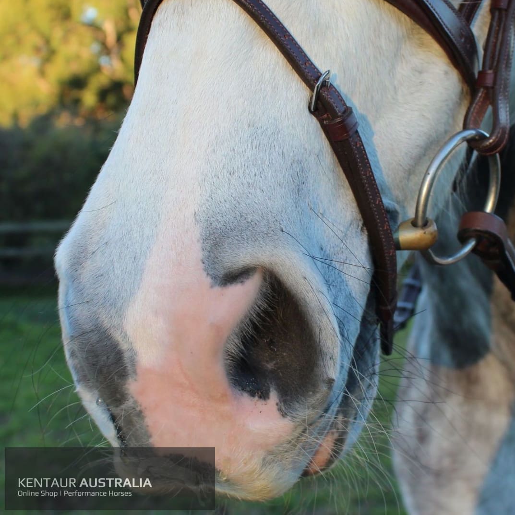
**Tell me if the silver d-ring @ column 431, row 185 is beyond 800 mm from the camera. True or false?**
false

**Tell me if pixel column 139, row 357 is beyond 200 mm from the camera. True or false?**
true

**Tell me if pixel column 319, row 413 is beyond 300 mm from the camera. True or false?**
true

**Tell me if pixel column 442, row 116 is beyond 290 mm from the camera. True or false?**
true

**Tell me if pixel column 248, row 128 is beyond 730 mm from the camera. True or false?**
false

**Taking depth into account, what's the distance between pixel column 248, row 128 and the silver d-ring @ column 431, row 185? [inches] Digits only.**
4.2

